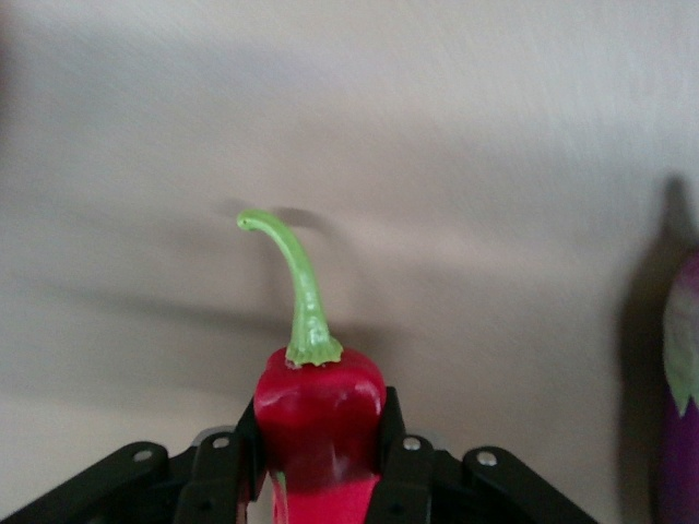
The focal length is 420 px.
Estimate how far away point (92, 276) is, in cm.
15.7
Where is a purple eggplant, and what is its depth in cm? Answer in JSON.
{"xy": [678, 474], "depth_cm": 16.1}
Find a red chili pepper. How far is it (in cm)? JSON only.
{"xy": [319, 399], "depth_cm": 12.0}
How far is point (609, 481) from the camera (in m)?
0.19
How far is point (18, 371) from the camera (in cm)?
17.5
